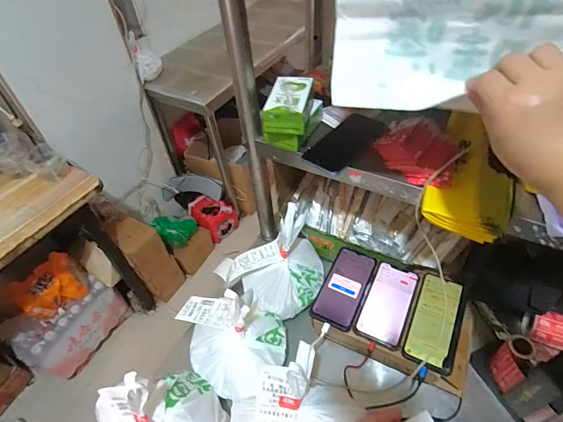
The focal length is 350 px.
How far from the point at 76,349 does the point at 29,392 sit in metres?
0.287

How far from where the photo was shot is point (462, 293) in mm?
622

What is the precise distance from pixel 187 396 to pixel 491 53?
0.594 meters

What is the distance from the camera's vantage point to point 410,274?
0.655 m

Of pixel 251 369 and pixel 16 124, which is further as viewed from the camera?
pixel 16 124

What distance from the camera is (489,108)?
291 mm

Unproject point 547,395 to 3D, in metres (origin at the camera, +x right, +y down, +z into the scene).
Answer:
(0.382, 0.266, 0.496)

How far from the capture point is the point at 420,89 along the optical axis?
371 mm

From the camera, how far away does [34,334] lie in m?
1.297

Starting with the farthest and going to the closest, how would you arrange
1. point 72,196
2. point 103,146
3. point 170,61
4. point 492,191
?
point 170,61 > point 103,146 > point 72,196 > point 492,191

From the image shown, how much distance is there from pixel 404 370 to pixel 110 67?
1.370m

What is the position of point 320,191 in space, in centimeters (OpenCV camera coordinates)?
(8.9, -4.5, 78.5)

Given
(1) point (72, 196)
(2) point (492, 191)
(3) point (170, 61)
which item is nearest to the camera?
(2) point (492, 191)

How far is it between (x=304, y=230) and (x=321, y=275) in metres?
0.108

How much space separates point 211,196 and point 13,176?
2.929 feet

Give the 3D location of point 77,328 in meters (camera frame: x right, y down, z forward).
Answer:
(-0.807, 0.463, 1.363)

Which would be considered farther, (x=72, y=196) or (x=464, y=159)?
(x=72, y=196)

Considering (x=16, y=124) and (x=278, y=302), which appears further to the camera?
(x=16, y=124)

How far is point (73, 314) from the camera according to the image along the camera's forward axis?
135.7 centimetres

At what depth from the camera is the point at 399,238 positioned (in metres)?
0.733

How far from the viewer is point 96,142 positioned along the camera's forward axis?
1.350 m

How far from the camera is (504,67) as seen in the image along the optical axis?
29.3cm

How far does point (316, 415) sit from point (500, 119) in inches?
16.96
